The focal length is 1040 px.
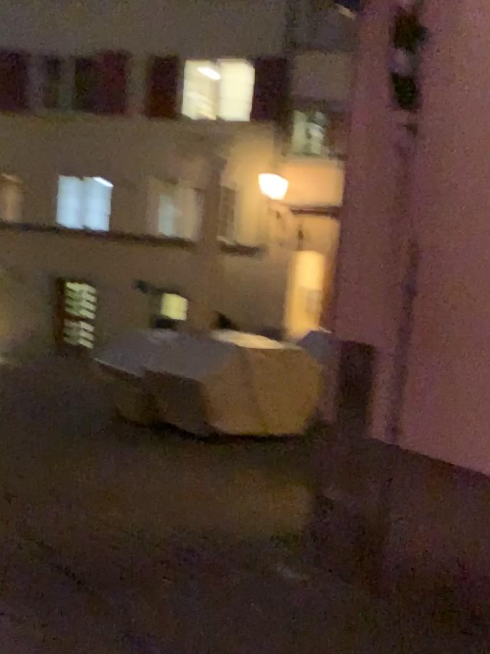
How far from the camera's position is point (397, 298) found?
448cm

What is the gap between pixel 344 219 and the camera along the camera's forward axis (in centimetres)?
450

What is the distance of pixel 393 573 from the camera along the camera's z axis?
427 centimetres

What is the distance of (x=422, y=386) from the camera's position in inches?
171

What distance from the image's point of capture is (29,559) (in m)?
4.61

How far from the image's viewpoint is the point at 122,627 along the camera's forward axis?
153 inches

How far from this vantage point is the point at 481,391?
13.2 ft

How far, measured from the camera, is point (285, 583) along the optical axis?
451cm
